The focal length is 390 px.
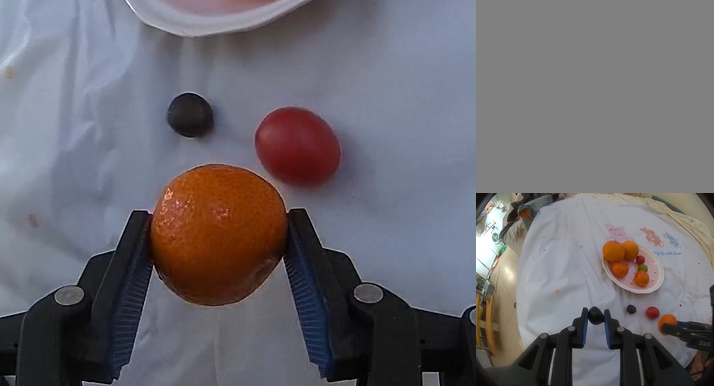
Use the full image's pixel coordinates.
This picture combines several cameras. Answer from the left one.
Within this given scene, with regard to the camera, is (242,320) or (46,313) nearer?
(46,313)

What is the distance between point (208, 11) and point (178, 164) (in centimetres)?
8.2

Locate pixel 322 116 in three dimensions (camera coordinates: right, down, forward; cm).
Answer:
(3.6, -3.2, 16.4)

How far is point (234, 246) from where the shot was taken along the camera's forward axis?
0.345 feet

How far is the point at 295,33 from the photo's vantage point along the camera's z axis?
0.169m

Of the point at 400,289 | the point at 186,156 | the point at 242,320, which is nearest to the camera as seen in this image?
the point at 400,289

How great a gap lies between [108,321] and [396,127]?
12.4 centimetres

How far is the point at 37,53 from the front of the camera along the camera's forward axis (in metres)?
0.253

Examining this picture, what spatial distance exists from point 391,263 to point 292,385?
6.8 centimetres

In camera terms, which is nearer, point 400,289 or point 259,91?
point 400,289

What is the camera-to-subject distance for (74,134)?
0.752 ft

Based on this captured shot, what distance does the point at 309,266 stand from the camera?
9.5 cm

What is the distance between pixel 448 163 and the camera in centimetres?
13.4

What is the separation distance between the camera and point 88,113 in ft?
0.743

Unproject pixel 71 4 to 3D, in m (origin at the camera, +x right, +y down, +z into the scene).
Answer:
(-0.122, -0.134, 0.244)

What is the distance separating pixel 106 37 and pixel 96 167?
83 millimetres

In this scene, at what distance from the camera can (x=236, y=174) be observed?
11.5 centimetres
